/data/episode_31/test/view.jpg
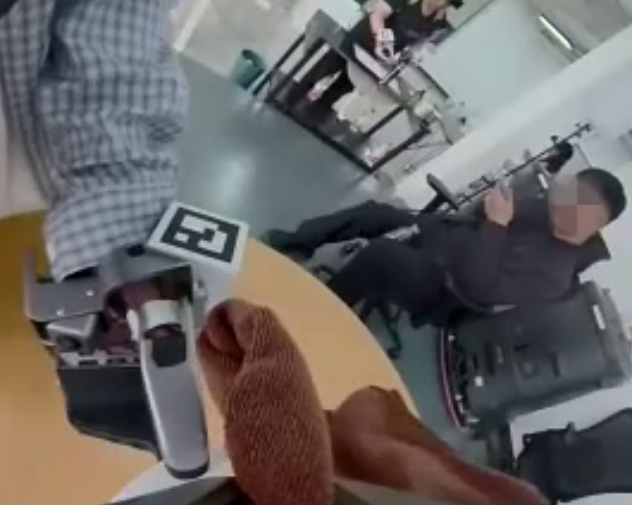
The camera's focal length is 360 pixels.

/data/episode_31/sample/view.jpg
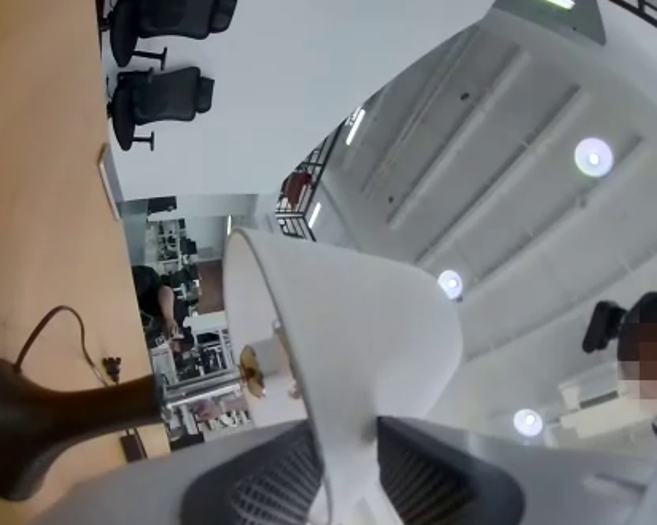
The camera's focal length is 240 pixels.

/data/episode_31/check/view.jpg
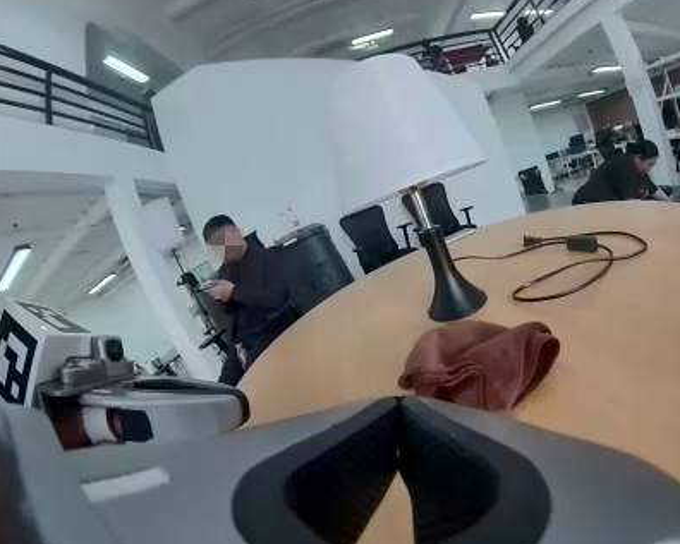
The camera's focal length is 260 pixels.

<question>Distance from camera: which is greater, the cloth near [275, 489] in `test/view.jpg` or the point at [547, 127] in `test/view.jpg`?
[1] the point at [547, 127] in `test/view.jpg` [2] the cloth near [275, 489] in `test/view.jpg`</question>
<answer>[1]</answer>
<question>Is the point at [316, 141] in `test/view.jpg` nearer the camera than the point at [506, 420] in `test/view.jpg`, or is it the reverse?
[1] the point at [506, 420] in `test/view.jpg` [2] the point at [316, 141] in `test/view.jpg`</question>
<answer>[1]</answer>
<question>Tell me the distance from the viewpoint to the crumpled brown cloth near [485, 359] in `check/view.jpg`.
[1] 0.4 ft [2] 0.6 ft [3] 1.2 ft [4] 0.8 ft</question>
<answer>[2]</answer>
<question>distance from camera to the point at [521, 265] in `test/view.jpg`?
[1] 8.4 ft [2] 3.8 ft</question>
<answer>[2]</answer>
